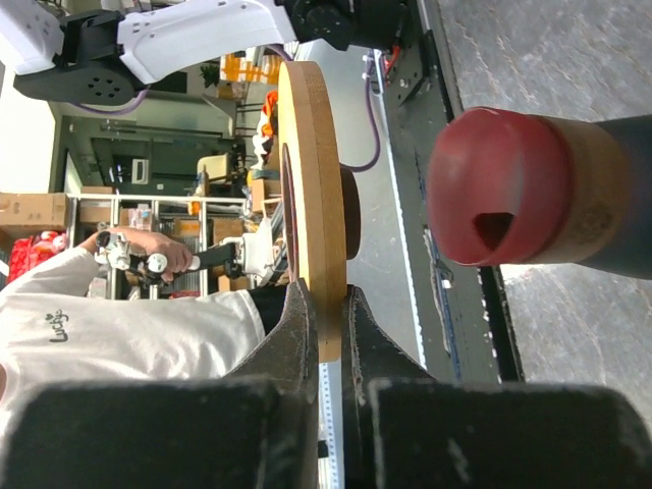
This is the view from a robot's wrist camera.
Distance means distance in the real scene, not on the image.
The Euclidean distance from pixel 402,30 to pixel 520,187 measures 411 mm.
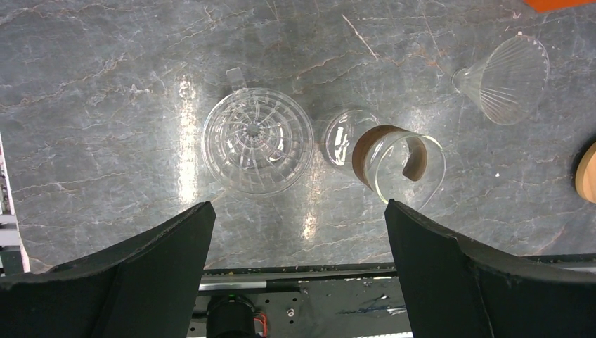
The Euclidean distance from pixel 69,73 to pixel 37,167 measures 108 mm.
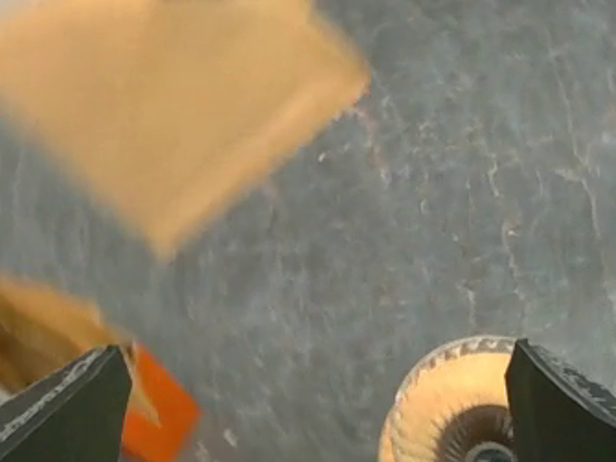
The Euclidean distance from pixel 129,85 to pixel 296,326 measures 384 mm.
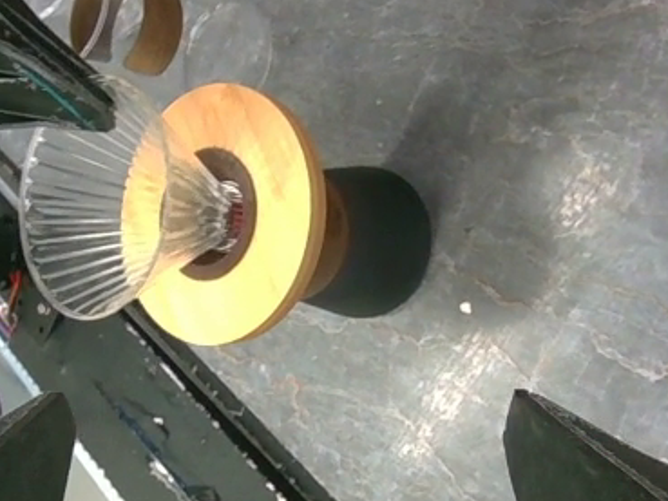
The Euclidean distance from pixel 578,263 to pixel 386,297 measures 104 mm.
